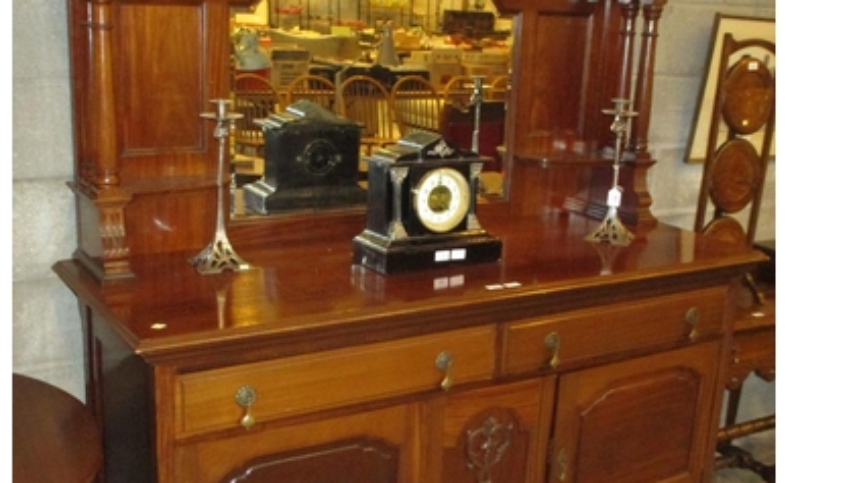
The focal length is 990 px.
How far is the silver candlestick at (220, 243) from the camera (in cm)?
210.5
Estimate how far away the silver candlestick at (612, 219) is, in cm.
253.3
